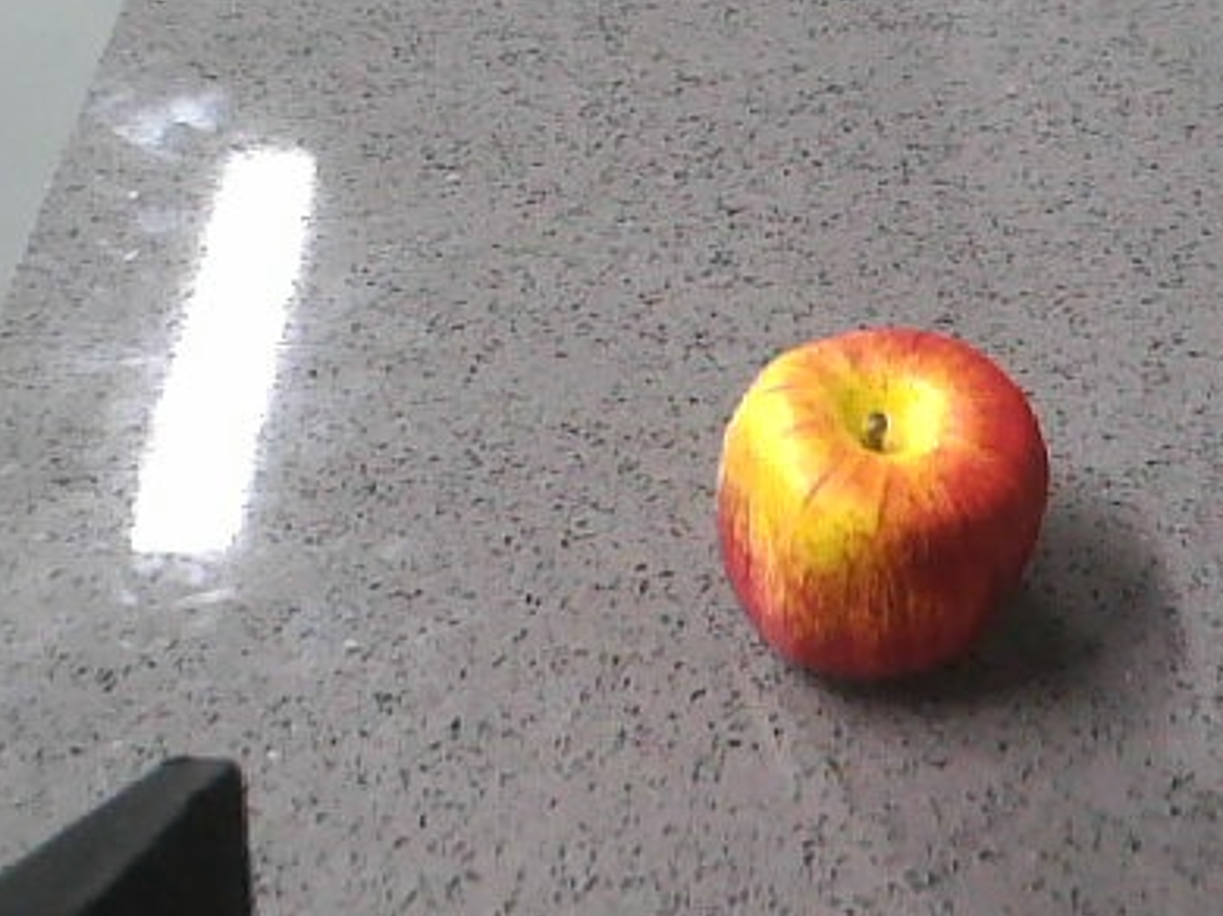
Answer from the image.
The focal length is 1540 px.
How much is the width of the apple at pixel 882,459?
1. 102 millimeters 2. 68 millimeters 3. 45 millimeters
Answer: 2
